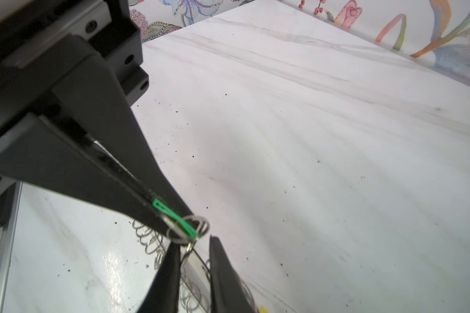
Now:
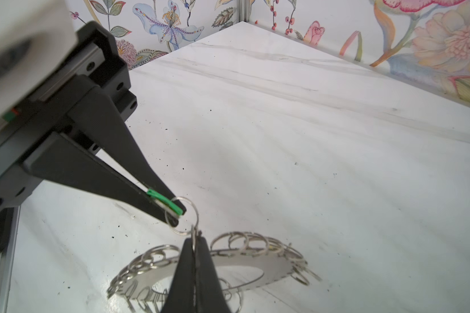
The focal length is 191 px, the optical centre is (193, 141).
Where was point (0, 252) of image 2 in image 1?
[1, 226]
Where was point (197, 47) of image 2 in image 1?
[214, 22]
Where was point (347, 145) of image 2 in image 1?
[378, 145]
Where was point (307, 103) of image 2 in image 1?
[335, 94]
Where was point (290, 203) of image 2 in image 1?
[309, 205]
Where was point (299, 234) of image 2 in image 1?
[317, 240]
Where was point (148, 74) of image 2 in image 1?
[159, 49]
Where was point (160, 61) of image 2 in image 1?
[173, 36]
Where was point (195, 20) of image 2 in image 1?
out of view
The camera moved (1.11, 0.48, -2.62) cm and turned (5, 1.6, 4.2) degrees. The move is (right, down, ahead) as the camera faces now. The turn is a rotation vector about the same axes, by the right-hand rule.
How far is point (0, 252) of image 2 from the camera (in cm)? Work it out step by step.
Same point in image 1: (1, 226)
Lens distortion: small, but non-square pixels can throw off triangulation
Depth by eye ~ 28.4 cm
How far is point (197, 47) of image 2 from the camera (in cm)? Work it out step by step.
Same point in image 1: (214, 22)
Lens distortion: small, but non-square pixels can throw off triangulation
Depth by eye ~ 59.4 cm
